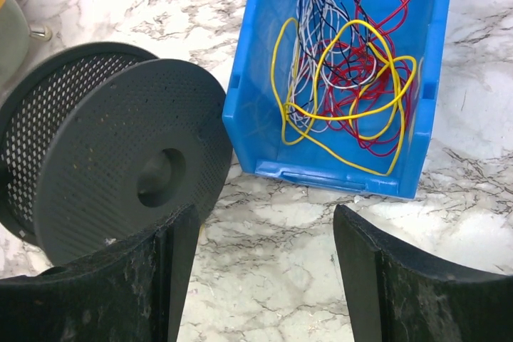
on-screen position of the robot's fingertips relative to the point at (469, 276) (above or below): above
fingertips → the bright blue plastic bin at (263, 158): 15.3 centimetres
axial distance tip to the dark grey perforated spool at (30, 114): 7.9 centimetres
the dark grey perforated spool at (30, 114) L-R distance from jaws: left: 15.7 centimetres
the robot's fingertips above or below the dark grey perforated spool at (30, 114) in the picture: below
